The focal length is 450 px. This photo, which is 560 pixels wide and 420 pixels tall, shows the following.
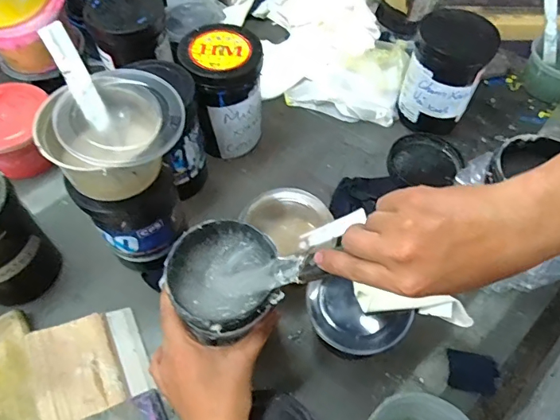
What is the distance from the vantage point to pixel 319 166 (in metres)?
0.708

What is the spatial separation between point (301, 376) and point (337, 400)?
4.9cm

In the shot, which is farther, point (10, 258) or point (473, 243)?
point (10, 258)

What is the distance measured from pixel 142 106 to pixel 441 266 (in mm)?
344

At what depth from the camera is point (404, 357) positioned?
21.17 inches

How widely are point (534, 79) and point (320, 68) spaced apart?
0.383m

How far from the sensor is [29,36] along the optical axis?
63.3cm

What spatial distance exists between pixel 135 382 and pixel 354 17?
709mm

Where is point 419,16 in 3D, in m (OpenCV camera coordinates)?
(0.267, -0.370, 0.852)

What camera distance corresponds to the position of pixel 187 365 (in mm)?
405

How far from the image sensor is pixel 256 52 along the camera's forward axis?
59.0 centimetres

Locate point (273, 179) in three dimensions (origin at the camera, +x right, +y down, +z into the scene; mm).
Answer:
(-11, -48, 700)

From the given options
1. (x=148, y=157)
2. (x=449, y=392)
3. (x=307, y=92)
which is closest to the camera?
(x=148, y=157)

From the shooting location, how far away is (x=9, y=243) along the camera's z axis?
0.488 m

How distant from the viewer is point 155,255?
1.823 feet

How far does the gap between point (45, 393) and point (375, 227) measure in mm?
392

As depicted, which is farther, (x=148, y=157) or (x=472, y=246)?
(x=148, y=157)

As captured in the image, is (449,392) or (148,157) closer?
(148,157)

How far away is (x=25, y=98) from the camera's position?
2.195 feet

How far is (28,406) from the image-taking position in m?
0.480

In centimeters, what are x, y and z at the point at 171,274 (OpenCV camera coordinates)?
(-10.4, 6.2, 42.9)

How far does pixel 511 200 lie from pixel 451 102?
0.427m

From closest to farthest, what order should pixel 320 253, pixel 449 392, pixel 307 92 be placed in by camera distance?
pixel 320 253 → pixel 449 392 → pixel 307 92
